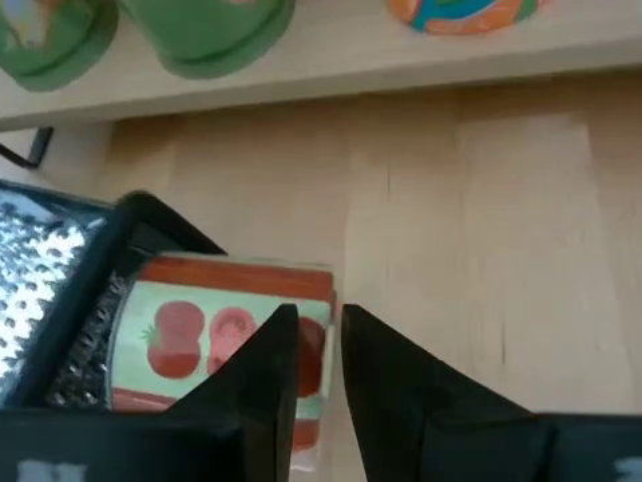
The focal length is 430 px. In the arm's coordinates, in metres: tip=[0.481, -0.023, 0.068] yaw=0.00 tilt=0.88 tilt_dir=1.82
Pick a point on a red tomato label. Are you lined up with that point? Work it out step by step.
Red tomato label: pixel (226, 340)
Going straight down, the gripper lands at: (319, 323)
Error right in the image ~ -0.024 m
Error up in the image ~ -0.003 m
Image right, in the arm's axes = (cos(yaw), sin(yaw)) = (cos(0.00), sin(0.00)) = (1.000, 0.000)
Image up, in the arm's axes = (-sin(yaw), cos(yaw)) = (0.000, 1.000)
Move = error right * image right + error up * image up = -0.024 * (1.000, 0.000) + (-0.003) * (0.000, 1.000) = (-0.024, -0.003) m
Goal = tip + move = (0.481, -0.023) + (-0.024, -0.003) = (0.457, -0.026) m
Distance to move = sqrt((-0.024)**2 + (-0.003)**2) = 0.024 m
Lined up (within 0.02 m)? 0.024 >= 0.02, so no
